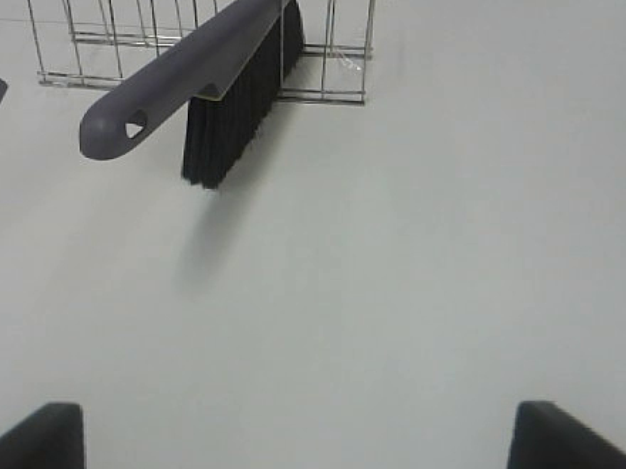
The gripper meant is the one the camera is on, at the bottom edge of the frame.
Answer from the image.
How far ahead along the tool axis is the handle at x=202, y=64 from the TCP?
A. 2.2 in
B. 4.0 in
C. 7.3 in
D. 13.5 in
D.
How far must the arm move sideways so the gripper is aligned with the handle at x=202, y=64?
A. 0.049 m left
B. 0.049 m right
A.
